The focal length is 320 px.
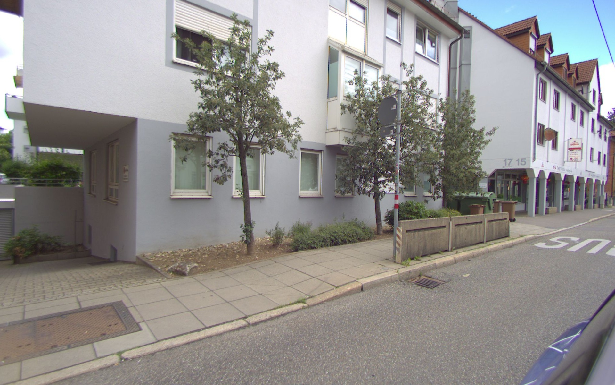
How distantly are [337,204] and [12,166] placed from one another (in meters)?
24.8

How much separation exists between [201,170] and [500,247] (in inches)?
324

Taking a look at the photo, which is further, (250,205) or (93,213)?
(93,213)

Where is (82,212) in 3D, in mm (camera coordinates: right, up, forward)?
(-9735, -1003, 13990)

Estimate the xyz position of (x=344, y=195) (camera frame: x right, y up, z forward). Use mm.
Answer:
(1356, -205, 10474)

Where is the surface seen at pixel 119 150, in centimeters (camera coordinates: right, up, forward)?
(-462, 93, 799)

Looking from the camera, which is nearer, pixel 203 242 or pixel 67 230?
pixel 203 242

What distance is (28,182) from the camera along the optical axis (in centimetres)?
1306

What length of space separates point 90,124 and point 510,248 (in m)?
11.3

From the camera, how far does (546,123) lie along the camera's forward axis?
21.0 meters

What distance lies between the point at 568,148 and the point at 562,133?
1.80m

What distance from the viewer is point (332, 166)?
1012cm

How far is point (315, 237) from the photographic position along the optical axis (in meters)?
7.13

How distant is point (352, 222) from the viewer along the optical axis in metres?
8.79

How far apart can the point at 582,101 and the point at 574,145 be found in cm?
582

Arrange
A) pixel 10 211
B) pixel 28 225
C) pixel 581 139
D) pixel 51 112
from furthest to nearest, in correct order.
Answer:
pixel 581 139 → pixel 10 211 → pixel 28 225 → pixel 51 112

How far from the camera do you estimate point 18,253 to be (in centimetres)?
1105

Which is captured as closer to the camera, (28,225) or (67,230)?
(28,225)

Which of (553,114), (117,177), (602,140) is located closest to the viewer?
(117,177)

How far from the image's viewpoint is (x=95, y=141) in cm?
1098

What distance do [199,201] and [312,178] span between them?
12.8ft

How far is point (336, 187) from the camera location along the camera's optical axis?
426 inches

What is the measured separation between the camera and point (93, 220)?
1162 cm
